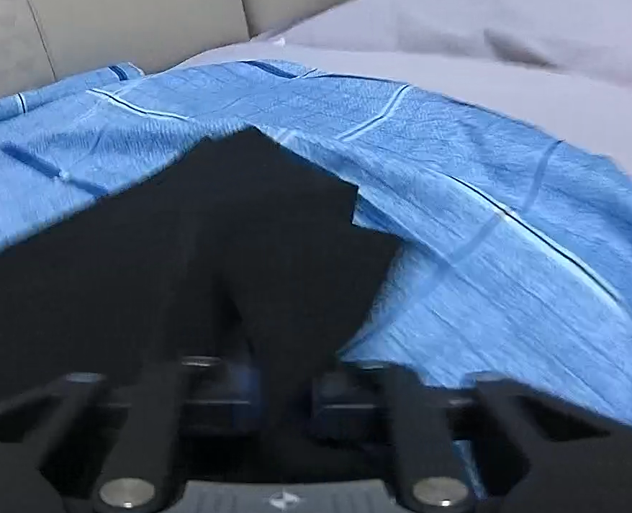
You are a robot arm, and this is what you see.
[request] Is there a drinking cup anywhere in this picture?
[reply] No, there is no drinking cup in view.
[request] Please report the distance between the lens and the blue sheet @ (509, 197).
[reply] 213 millimetres.
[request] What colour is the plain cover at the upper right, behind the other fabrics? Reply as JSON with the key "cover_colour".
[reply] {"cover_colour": "pale greyish lilac"}
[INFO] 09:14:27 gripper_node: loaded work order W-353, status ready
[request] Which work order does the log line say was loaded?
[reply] W-353
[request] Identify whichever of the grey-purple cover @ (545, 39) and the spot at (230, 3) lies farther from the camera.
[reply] The spot at (230, 3).
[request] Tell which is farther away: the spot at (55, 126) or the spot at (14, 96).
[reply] The spot at (14, 96).
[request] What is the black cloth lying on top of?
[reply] A blue striped fabric
